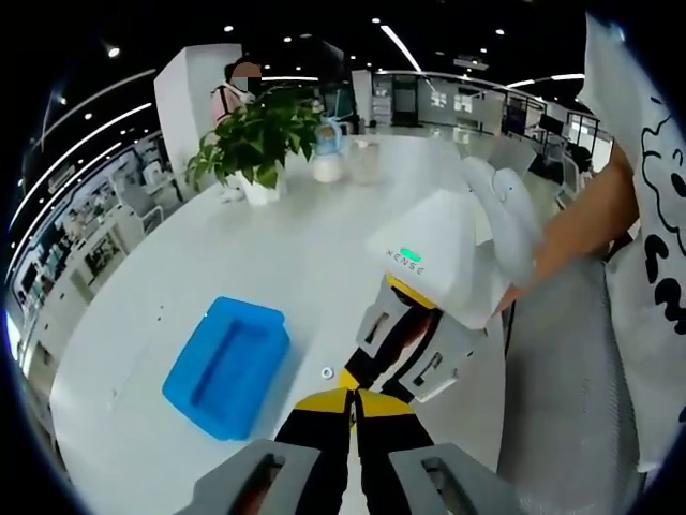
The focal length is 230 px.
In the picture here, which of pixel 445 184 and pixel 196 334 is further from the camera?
pixel 445 184

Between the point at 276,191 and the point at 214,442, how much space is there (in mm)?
644

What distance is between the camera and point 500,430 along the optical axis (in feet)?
0.588

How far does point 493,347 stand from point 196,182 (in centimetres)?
71.6

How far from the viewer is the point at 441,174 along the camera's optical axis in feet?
2.326

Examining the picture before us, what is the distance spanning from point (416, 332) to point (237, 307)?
242 mm

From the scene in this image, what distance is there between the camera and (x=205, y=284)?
1.304 feet

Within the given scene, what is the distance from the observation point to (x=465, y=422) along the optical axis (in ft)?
0.652

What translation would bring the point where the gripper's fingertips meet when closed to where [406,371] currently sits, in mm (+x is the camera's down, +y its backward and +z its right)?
(11, -39, 35)

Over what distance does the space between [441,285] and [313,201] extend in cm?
57.8

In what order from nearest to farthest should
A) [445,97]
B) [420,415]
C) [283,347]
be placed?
1. [420,415]
2. [283,347]
3. [445,97]

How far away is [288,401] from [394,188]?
597 mm

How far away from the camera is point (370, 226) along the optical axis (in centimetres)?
48.1

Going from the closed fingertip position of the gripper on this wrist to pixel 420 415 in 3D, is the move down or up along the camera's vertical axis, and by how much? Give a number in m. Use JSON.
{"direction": "down", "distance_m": 0.097}

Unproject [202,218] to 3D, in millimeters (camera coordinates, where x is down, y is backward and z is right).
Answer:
(-206, -637, -529)

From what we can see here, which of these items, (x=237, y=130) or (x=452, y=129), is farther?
(x=452, y=129)

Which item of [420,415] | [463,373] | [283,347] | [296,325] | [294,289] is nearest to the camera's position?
[420,415]

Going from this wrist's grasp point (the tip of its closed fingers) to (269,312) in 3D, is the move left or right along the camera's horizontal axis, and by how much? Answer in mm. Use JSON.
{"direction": "left", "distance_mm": 109}

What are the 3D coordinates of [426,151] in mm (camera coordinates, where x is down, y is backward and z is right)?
(-615, -948, 349)

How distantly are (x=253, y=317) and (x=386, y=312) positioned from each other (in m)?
0.199

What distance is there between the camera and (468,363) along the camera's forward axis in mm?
251

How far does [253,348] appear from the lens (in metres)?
0.292

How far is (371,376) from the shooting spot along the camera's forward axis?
17.1 centimetres

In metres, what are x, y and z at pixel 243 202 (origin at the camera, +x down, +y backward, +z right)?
(-0.254, -0.669, -0.374)

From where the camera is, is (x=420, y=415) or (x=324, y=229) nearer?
(x=420, y=415)

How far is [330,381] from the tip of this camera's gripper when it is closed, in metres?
0.158

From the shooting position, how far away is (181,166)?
5.841ft
